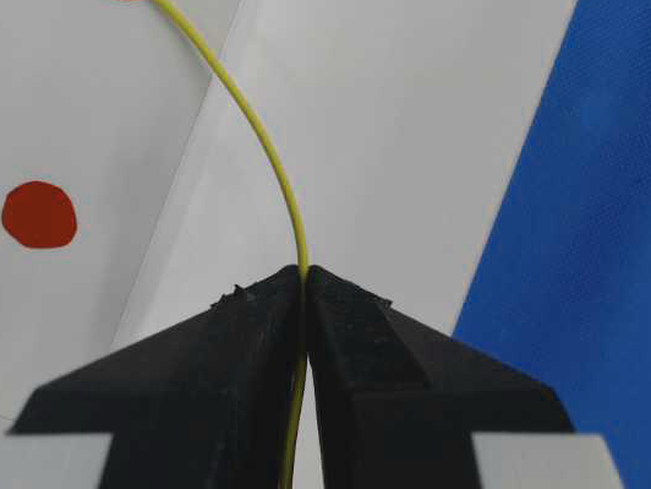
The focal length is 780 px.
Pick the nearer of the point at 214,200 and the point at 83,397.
The point at 83,397
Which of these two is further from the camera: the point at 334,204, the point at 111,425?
The point at 334,204
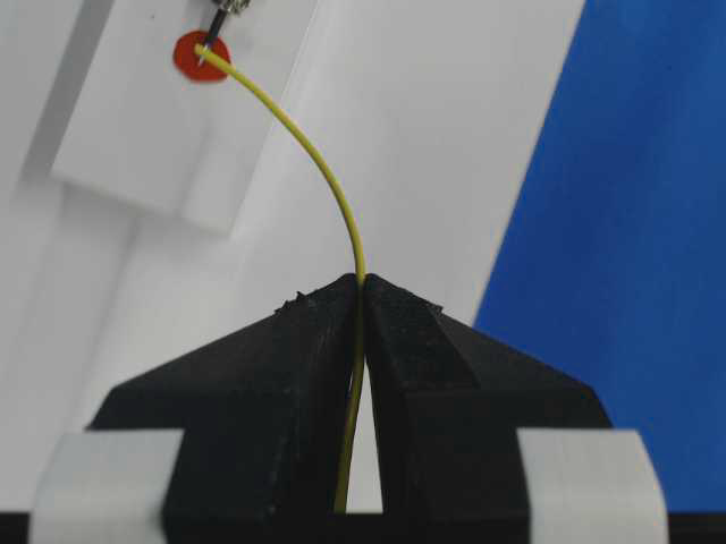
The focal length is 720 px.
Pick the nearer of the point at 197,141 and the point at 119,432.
The point at 119,432
